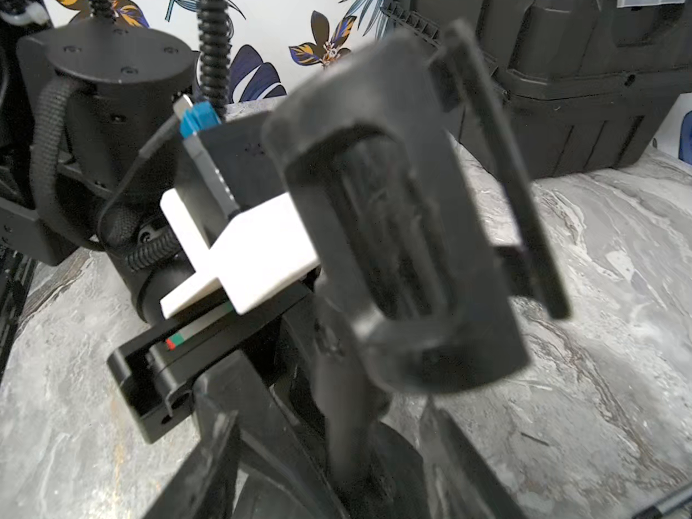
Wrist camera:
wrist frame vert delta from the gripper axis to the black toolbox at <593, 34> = 0.08 m up.
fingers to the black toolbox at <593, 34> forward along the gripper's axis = 0.30 m.
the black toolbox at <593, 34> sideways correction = 0.23 m to the right.
